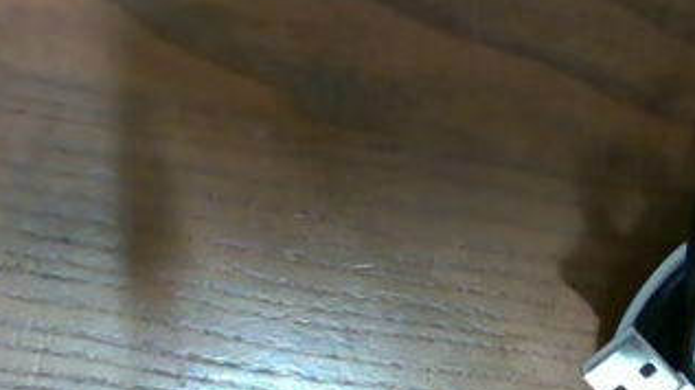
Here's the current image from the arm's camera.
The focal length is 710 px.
What's the spatial distance between the surface at <288, 198> and the surface at <391, 255>? Round it. -> 2 centimeters.
How far into the scene is the surface at <288, 198>, counting from the camera? Round it. -> 13 centimeters.
Check whether the distance from the camera to the surface at <137, 338> exceeds 5.3 centimeters. True or false? -> True.
i need the depth for the surface at <391, 255>
Round it. -> 13 centimeters.
